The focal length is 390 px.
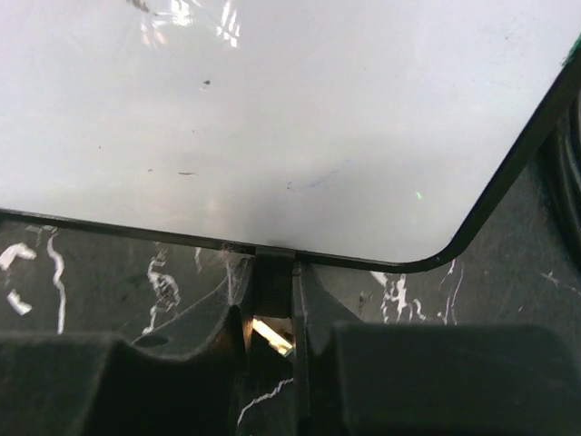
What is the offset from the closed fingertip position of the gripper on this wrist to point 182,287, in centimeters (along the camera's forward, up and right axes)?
(1.9, -1.1, -4.0)

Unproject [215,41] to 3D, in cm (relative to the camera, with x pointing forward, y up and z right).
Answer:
(7.8, 3.5, -1.5)

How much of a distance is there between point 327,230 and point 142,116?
0.203ft

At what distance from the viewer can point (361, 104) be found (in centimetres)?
8.6

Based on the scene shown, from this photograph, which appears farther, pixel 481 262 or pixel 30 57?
pixel 481 262

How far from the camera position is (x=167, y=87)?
0.289 ft

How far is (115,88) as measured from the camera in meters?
0.09

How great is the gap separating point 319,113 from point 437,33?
2.9 cm

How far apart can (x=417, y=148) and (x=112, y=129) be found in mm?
76

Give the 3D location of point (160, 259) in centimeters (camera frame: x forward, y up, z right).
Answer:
(16.9, -1.8, -5.6)

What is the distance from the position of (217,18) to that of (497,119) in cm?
6.2

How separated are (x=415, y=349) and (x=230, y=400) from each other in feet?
0.18

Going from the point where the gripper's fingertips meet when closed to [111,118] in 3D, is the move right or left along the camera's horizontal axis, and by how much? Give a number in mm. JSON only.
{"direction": "left", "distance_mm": 38}

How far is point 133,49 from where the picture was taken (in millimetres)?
81

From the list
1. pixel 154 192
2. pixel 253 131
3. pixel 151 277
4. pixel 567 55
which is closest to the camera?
pixel 567 55

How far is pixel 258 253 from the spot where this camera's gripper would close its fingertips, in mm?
16

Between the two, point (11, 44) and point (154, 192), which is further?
point (154, 192)

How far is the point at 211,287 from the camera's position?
0.554ft

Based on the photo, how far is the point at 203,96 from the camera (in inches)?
3.50

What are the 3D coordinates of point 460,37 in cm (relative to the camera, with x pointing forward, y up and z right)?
(7.3, 3.4, 3.2)

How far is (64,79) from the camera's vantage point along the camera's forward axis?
8.9cm

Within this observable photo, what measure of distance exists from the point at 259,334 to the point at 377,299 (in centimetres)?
5.3

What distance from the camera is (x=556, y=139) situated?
0.543 feet

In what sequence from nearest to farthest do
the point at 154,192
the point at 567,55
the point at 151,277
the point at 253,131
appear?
the point at 567,55 < the point at 253,131 < the point at 154,192 < the point at 151,277

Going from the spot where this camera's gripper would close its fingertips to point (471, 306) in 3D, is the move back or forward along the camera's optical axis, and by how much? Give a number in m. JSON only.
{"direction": "forward", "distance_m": 0.023}

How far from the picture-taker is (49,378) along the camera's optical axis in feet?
0.10

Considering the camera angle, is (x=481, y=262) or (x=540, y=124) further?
(x=481, y=262)
